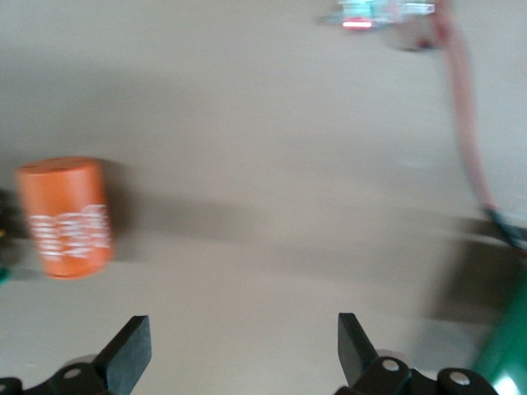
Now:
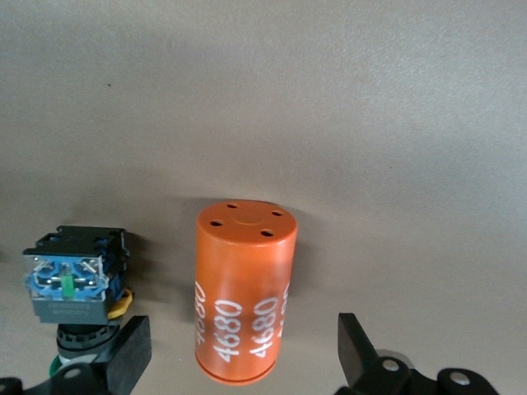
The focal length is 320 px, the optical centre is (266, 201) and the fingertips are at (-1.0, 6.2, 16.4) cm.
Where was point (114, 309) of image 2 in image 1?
out of view
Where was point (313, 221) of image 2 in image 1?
[116, 165]
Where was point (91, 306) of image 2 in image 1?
out of view
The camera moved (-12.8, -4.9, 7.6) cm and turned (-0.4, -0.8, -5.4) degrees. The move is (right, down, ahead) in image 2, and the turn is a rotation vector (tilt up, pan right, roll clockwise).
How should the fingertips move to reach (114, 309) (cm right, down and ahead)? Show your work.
Same point in image 1: out of view, so can't triangulate
Depth: about 15.8 cm
Right of the camera = (x - centre x) * depth / focal length = (114 - 266) * 15.8 / 320 = -7.5 cm
Down from the camera = (y - centre y) * depth / focal length = (309 - 201) * 15.8 / 320 = 5.3 cm
Offset = (right, down, depth) - fingertips = (-7.5, 5.3, 15.8) - (-1.0, 6.2, 16.4) = (-6.5, -0.9, -0.6) cm
Would the fingertips close on that exact spot? no
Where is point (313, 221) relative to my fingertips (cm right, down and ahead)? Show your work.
Same point in image 1: (116, 165)
Lens distortion: small
With the camera's turn undone = (116, 165) rotated by (0.4, 0.8, 5.4) degrees = (125, 149)
Disparity in x = 125 - 313 = -188 px
Pixels from centre = 125 - 266 = -141 px
Depth = (focal length * move right - pixels from centre * move ahead) / disparity = (320 * (-12.8) - (-141) * 7.6) / (-188) = (-4096 - (-1071.6)) / (-188) = -3024.4 / (-188) = 16.1 cm
Right of the camera = (x - centre x) * depth / focal length = (313 - 266) * 16.1 / 320 = 2.4 cm
Down from the camera = (y - centre y) * depth / focal length = (221 - 201) * 16.1 / 320 = 1.0 cm
Offset = (right, down, depth) - fingertips = (2.4, 1.0, 16.1) - (-1.0, 6.2, 16.4) = (3.4, -5.2, -0.3) cm
Would the fingertips close on that exact spot? no
